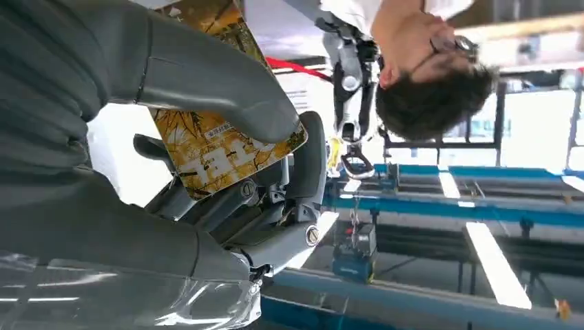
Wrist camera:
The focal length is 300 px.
Guess how far point (496, 53) is from the lens. I need it in m. Tell me briefly.
Answer: Somewhere near 2.24 metres.
What's the depth to point (490, 58), in m? Tell me briefly.
Answer: Depth: 2.27 metres.
How far into the scene is point (424, 201), counting from the camera, in m? Answer in a sentence.
Answer: The depth is 3.40 metres.
Can you tell how far point (516, 16) is from the camera, in m? Tell me briefly.
Answer: 1.98 metres.
